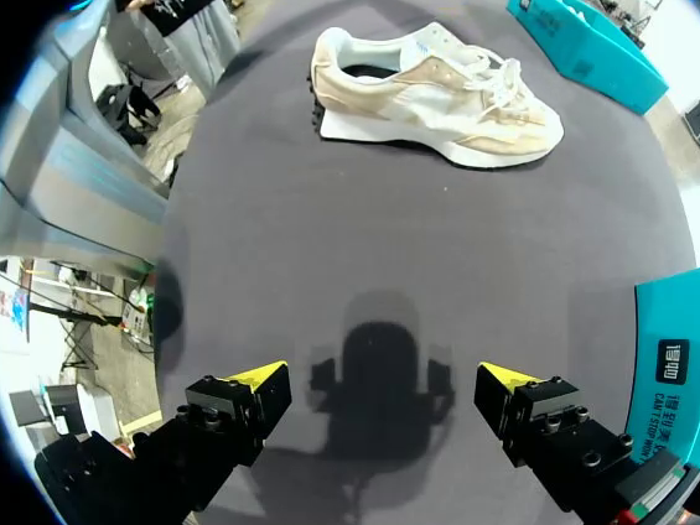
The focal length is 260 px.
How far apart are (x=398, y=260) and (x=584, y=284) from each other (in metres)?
0.220

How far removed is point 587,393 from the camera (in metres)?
0.175

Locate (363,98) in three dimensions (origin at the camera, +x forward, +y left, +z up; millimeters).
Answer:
(203, -8, 149)

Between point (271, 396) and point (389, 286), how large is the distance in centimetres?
16.2

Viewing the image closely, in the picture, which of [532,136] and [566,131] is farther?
[566,131]

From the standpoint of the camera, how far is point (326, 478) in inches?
7.92

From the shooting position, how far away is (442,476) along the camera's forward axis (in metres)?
0.186

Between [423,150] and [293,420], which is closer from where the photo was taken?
[293,420]

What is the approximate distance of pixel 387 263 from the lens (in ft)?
0.790

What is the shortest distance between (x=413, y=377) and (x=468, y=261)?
0.121 m

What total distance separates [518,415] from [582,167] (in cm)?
36.4

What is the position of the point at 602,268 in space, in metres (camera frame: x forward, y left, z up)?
(0.202, -0.301, -0.003)

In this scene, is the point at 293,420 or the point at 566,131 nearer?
the point at 293,420

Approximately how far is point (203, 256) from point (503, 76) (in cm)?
37.4

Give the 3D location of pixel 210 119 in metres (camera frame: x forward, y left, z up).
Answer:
(0.327, 0.230, 0.226)

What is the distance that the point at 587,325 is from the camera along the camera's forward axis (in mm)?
193

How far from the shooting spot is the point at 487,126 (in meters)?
0.206

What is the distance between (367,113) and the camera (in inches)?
8.73

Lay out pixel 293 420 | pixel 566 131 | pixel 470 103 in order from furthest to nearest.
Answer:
pixel 566 131
pixel 293 420
pixel 470 103

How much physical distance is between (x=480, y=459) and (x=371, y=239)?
256mm

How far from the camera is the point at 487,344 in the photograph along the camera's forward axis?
0.211 metres

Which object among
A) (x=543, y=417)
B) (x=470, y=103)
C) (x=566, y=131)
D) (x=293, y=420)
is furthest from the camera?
(x=566, y=131)

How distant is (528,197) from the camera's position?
23.5cm
